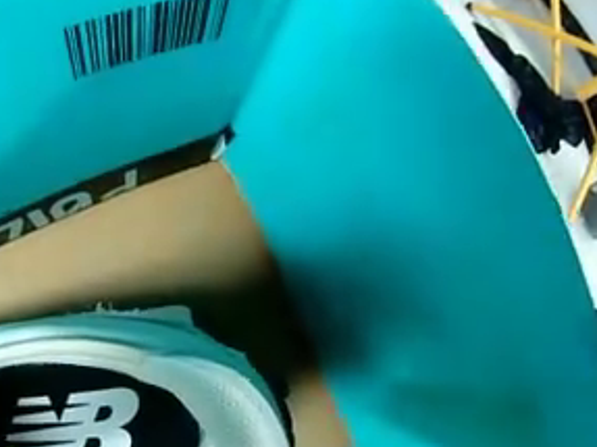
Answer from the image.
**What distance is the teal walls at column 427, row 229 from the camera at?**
~11.0cm

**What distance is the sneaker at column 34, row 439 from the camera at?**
~11.8cm

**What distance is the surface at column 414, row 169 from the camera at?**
~10.7cm

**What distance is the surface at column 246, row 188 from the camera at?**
~20.3cm

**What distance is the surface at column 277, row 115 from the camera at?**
~15.2cm

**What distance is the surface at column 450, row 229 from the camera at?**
~10.3cm

